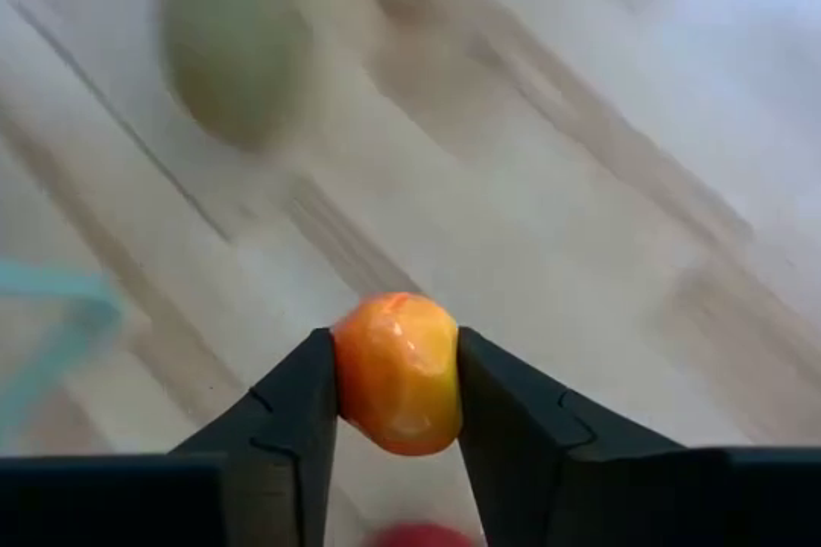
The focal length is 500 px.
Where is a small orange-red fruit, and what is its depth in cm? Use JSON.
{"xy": [397, 373], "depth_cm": 9.0}
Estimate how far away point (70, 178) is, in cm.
21.4
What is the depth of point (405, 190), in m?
0.194
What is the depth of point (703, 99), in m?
0.184
